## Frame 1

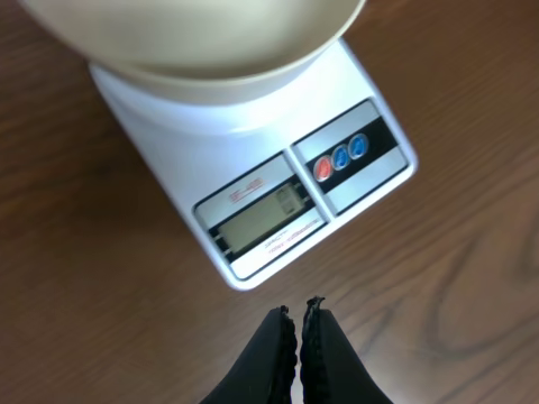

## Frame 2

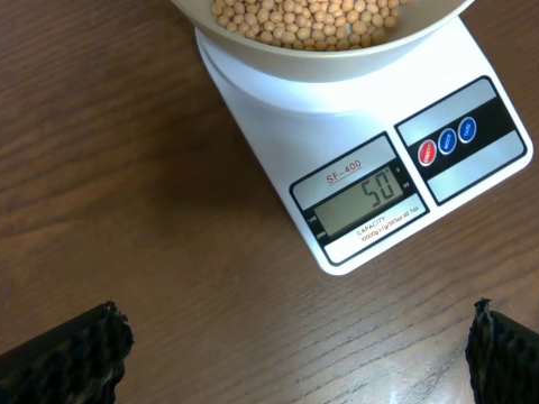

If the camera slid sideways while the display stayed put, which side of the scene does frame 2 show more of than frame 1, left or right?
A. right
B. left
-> B. left
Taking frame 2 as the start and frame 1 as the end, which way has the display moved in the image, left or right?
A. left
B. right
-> A. left
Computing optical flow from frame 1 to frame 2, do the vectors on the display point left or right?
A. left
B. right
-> B. right
